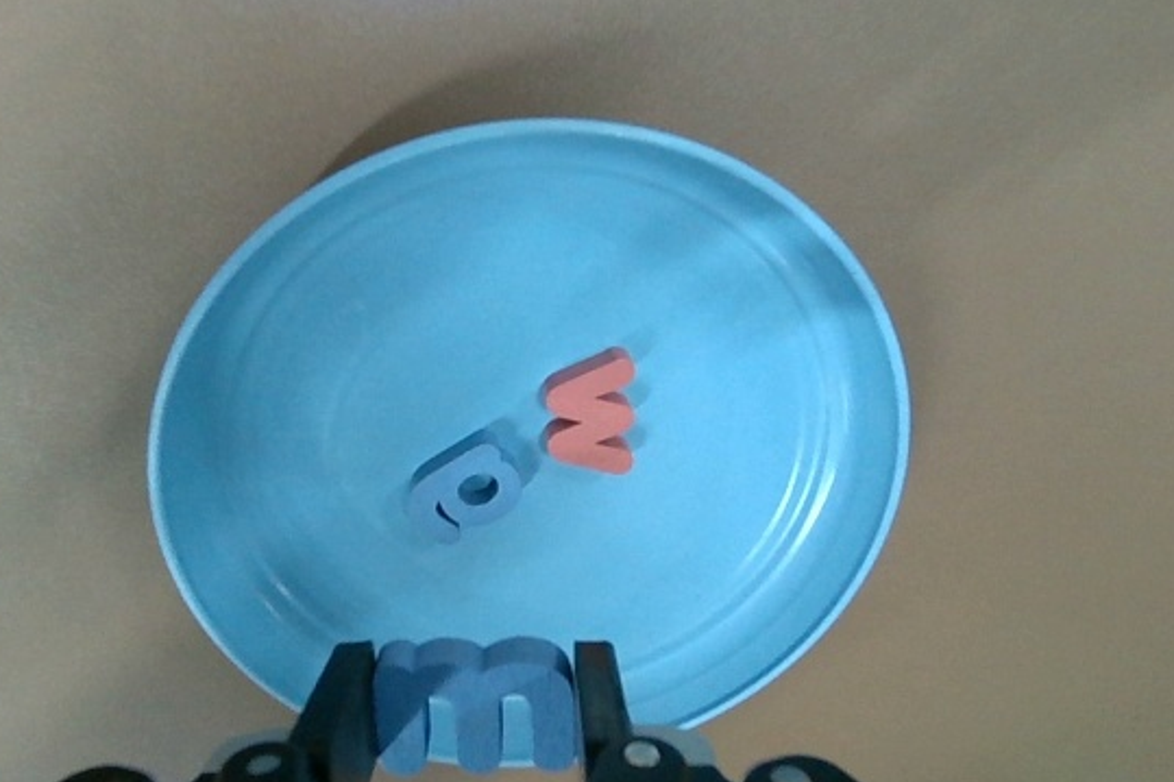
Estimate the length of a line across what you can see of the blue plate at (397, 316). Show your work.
Physical size: about 18.8 cm
Edge pixels: (158, 400), (907, 435)
Size in pixels = sqrt((907 - 158)^2 + (435 - 400)^2) = 750 px
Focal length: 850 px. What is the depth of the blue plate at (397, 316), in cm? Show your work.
Depth = focal length * physical size / size in pixels = 850 * 18.8 / 750 = 21.3 cm
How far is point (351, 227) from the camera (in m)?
0.201
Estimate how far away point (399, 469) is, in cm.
23.6
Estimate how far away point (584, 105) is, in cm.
20.2
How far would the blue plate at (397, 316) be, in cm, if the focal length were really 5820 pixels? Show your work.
Depth = focal length * physical size / size in pixels = 5820 * 18.8 / 750 = 145.9 cm
